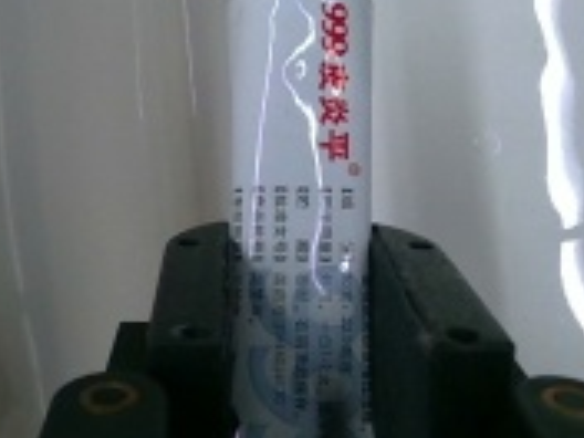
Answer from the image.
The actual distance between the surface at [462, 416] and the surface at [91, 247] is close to 14 cm.
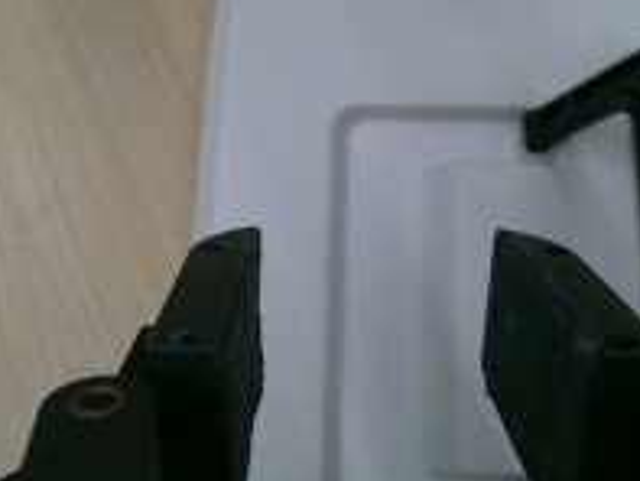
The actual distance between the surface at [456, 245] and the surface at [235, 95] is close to 7 cm.
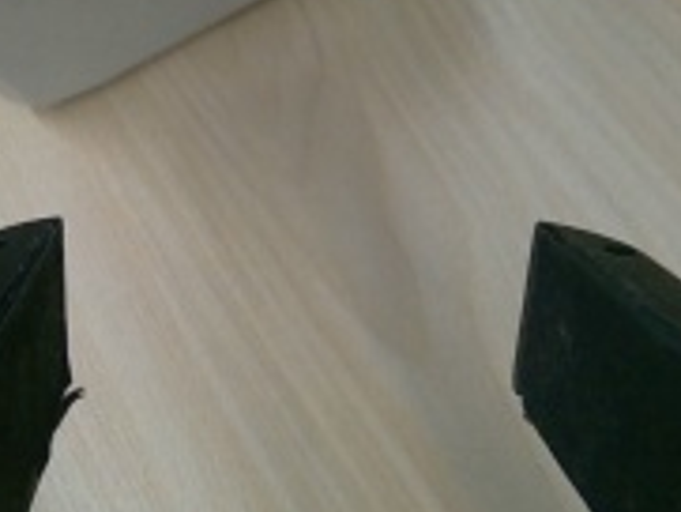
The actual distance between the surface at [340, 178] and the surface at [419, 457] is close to 7 cm.
